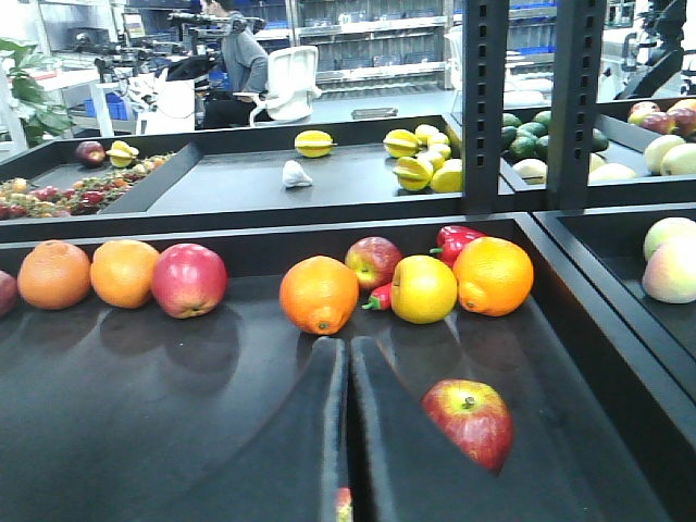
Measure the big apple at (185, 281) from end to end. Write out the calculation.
True span ≈ 9.3 cm
Edges: (152, 281), (227, 281)
Span in pixels = 227 - 152 = 75 px
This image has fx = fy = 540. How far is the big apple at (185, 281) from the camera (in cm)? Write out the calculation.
Distance = focal length × true span / span in pixels = 540 × 9.3 / 75 = 67.0 cm
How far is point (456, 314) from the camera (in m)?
0.668
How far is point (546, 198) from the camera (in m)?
0.842
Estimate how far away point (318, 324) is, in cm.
61.6
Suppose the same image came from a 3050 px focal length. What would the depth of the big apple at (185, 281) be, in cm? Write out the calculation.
Distance = focal length × true span / span in pixels = 3050 × 9.3 / 75 = 378.2 cm
